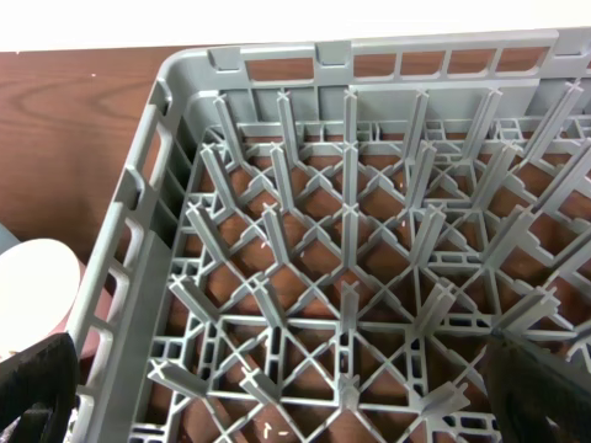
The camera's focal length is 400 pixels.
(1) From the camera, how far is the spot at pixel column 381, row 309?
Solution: 303mm
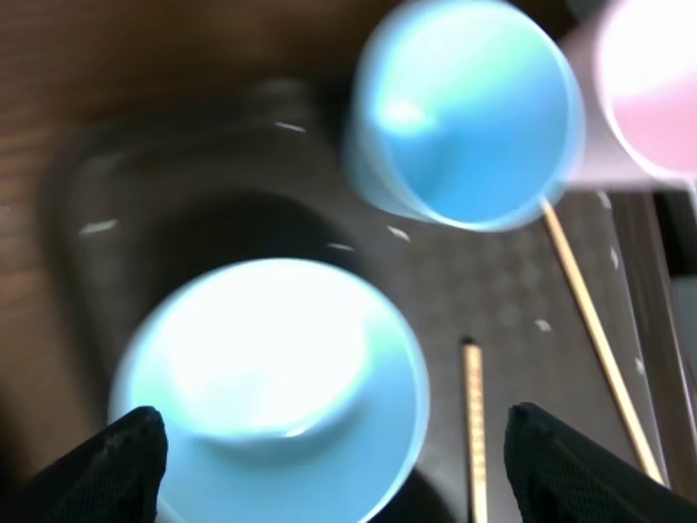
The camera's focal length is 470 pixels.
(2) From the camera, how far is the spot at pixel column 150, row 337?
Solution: 175mm
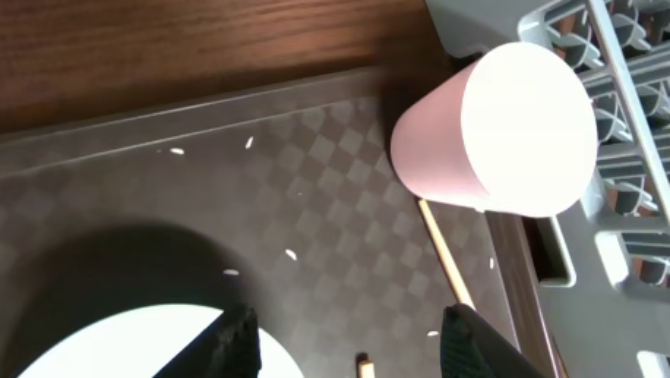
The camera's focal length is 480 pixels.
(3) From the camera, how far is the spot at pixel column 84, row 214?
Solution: 214mm
